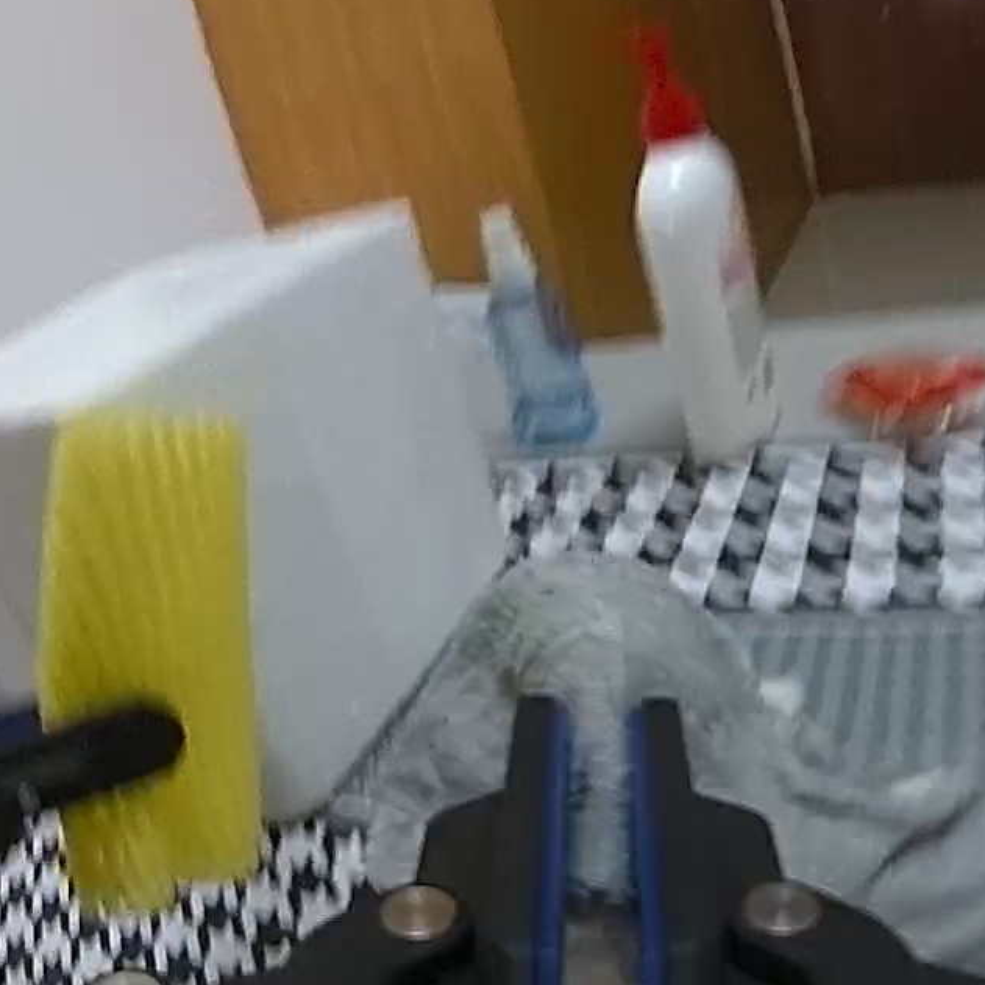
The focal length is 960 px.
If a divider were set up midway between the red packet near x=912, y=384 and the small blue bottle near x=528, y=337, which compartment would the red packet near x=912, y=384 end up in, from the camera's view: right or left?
Right
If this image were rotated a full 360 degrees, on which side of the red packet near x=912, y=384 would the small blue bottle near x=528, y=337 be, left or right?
Left
